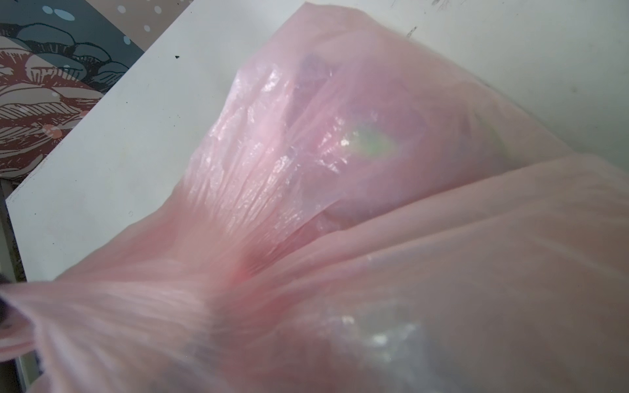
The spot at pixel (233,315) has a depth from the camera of 13.2 cm.
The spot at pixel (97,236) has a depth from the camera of 23.4 cm.
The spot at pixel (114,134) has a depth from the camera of 25.9 cm.
